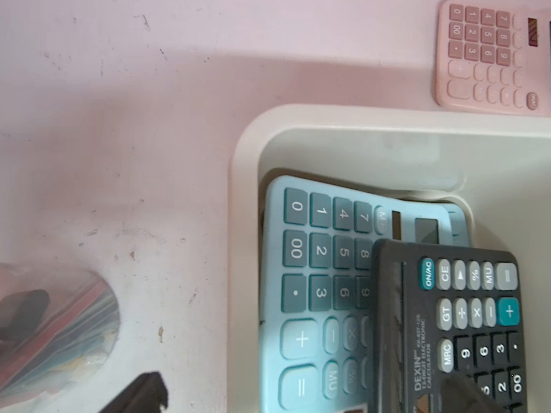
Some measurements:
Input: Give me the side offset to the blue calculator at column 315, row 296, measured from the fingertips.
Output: About 0.9 centimetres right, I think.
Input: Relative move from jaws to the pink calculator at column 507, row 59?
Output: 21.8 centimetres right, 6.7 centimetres up and 30.5 centimetres forward.
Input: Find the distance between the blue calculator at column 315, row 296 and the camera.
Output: Roughly 17.4 centimetres.
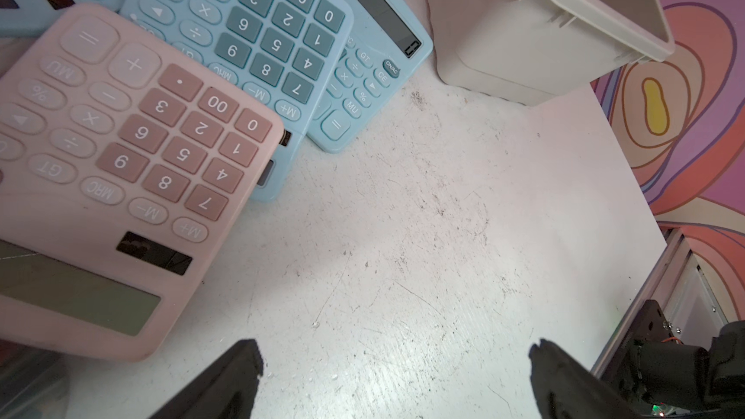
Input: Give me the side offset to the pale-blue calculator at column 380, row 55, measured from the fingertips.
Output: About 1.0 centimetres left, I think.
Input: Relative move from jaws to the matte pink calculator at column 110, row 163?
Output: 14.4 centimetres left, 3.4 centimetres up and 7.6 centimetres forward.
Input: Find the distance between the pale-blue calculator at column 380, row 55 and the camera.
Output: Roughly 26.5 centimetres.
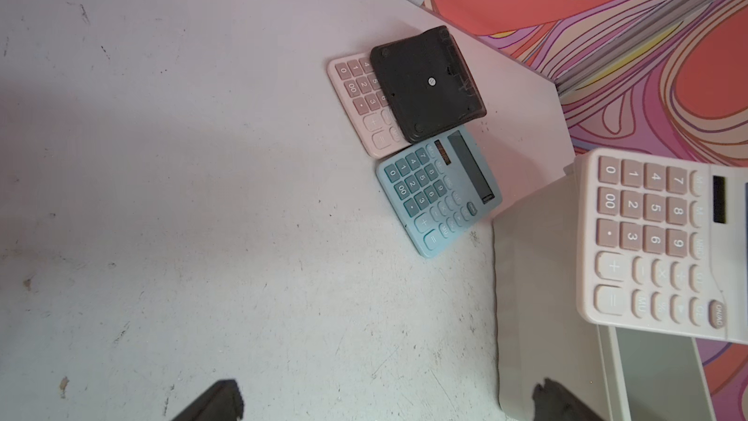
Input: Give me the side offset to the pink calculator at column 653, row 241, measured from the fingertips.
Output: About 19.5 centimetres right, I think.
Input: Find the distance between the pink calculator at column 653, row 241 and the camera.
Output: Roughly 22.7 centimetres.
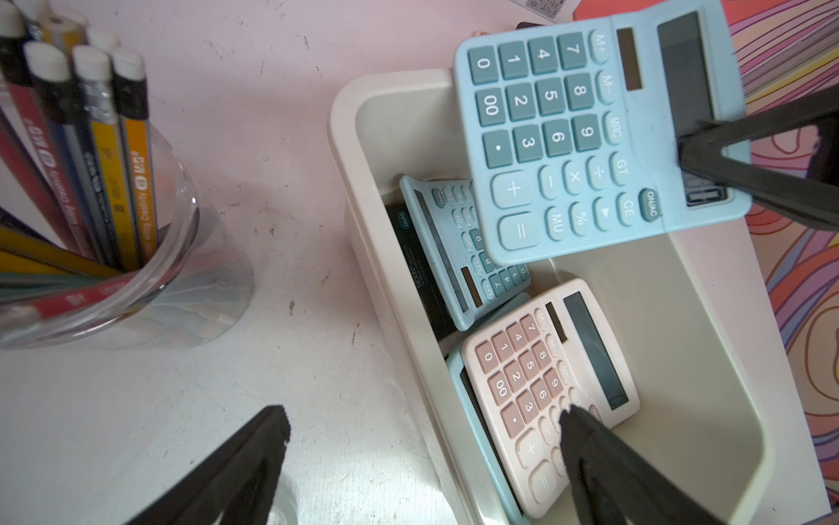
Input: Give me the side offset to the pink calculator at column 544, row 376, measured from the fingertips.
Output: About 9.6 centimetres right, I think.
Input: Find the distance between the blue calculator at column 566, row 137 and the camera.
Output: Roughly 16.7 centimetres.
